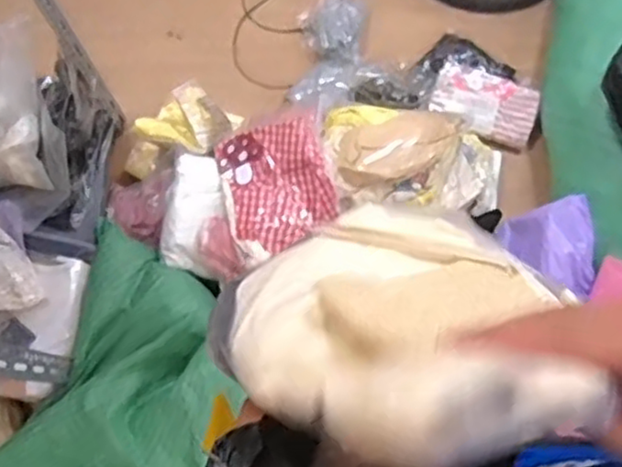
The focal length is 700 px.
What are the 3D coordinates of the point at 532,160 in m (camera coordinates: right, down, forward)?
(0.473, -0.158, 1.511)

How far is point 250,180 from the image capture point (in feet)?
4.299

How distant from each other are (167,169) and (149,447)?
20.19 inches

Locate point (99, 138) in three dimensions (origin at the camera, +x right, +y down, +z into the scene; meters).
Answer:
(-0.434, -0.194, 1.426)

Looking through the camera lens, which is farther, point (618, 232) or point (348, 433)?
point (618, 232)

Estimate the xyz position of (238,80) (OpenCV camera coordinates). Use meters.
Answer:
(-0.164, -0.348, 1.583)

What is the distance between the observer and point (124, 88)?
156.7 cm

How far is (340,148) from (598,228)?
0.525m

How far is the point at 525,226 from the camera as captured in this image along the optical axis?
4.701 ft

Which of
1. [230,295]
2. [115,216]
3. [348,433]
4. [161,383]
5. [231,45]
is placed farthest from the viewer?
[231,45]

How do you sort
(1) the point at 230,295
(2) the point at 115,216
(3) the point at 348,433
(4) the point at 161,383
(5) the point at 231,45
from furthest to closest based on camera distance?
(5) the point at 231,45 > (2) the point at 115,216 > (4) the point at 161,383 > (1) the point at 230,295 > (3) the point at 348,433

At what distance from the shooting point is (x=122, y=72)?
1579 mm

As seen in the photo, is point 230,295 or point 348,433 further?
point 230,295

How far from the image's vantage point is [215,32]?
5.313 feet

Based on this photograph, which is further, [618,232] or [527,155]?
[527,155]

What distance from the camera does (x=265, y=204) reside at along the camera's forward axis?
4.239ft

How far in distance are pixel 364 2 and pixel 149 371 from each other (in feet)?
3.205

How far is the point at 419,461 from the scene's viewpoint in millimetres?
305

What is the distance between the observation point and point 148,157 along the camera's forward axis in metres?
1.520

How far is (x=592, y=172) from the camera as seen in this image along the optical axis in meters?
1.353

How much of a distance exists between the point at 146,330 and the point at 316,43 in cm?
72.2

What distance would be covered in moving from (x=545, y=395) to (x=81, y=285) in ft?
3.700

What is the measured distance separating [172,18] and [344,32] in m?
0.417
